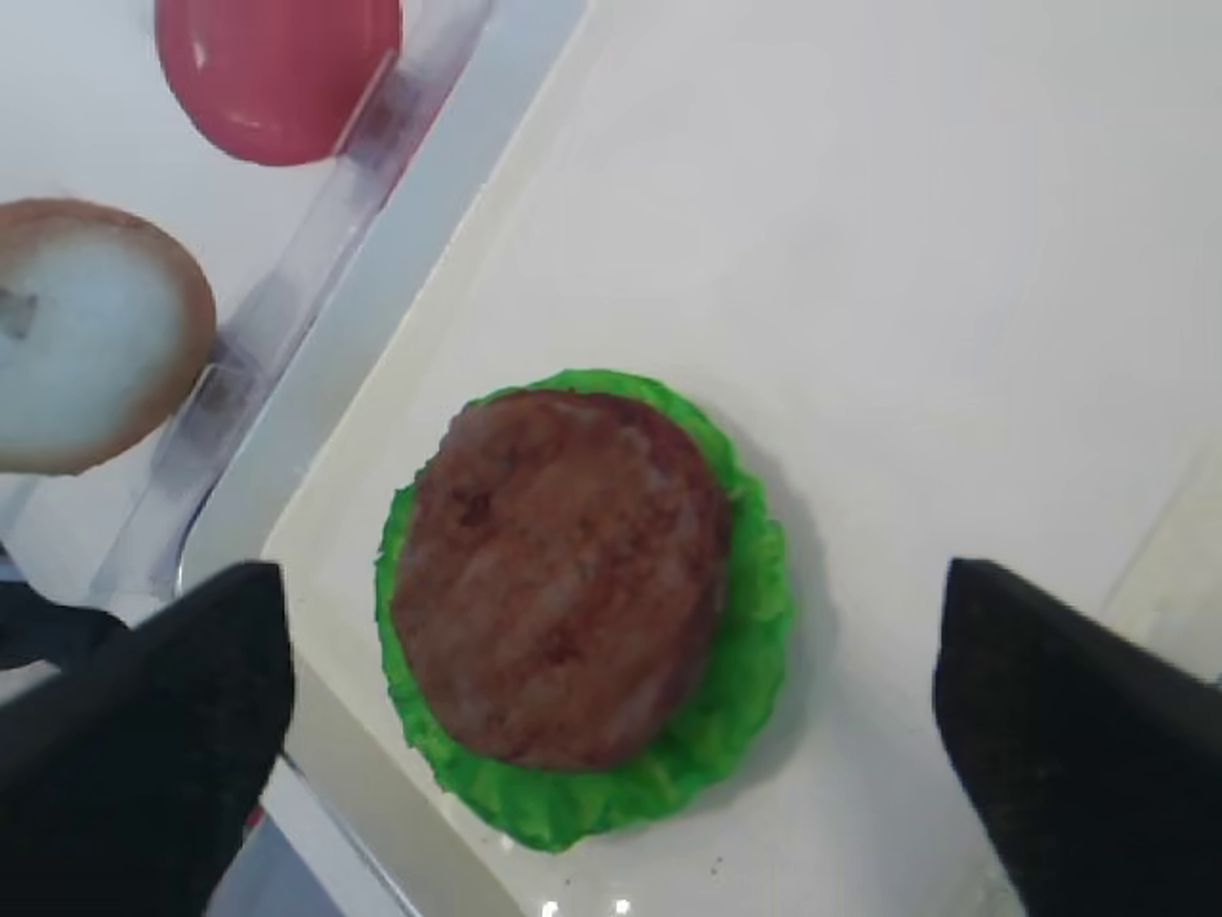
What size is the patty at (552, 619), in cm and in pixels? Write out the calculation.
Real span ≈ 8.7 cm
Edge pixels: (522, 765), (601, 394)
Span in pixels = sqrt((601 - 522)^2 + (765 - 394)^2) = 379 px
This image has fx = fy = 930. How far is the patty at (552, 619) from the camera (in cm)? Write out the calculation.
Distance from the camera = focal length * real span / span in pixels = 930 * 8.7 / 379 = 21.3 cm
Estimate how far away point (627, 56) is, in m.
0.29
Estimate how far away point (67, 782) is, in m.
0.07
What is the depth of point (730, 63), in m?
0.27
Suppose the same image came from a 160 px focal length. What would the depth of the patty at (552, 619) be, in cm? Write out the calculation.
Distance from the camera = focal length * real span / span in pixels = 160 * 8.7 / 379 = 3.7 cm
